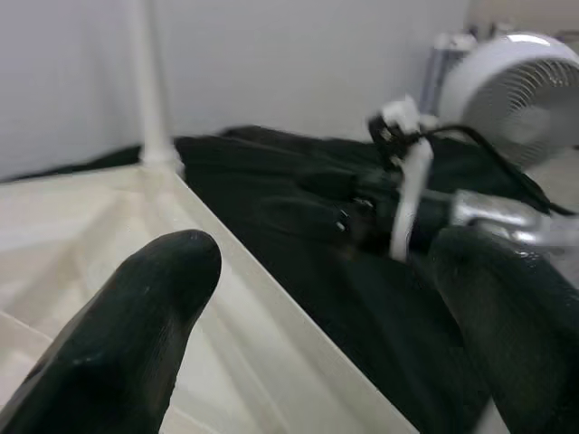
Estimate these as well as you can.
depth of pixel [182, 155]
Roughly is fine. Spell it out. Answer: Fifty-four centimetres
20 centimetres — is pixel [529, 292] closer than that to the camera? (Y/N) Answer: Y
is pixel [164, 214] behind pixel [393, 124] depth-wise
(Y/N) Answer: Y
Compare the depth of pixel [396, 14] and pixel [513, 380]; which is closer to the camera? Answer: Pixel [513, 380]
